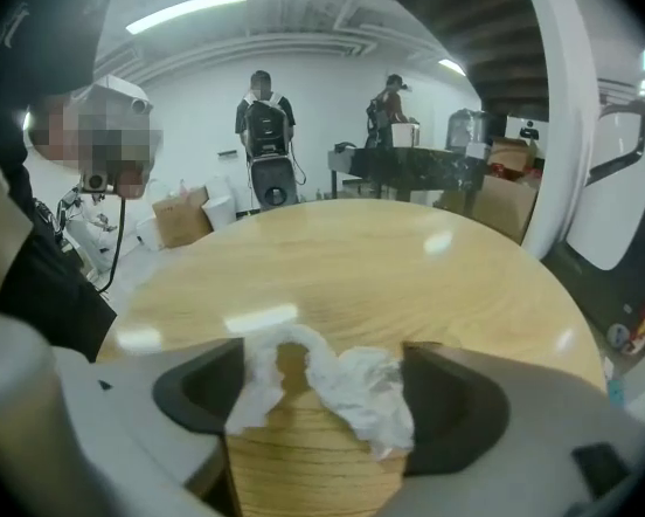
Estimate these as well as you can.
For this image, determine the depth of the round wooden table located at (379, 263).
Answer:
200 mm
distance camera point (238, 236)
Answer:
297 mm
From the camera, how far is point (200, 233)?
Answer:
2127 mm
i need the depth for point (330, 180)
Answer:
2876 mm
Does the gap between the lens and point (341, 130) exceed 4500 mm? (yes/no)
Answer:
no
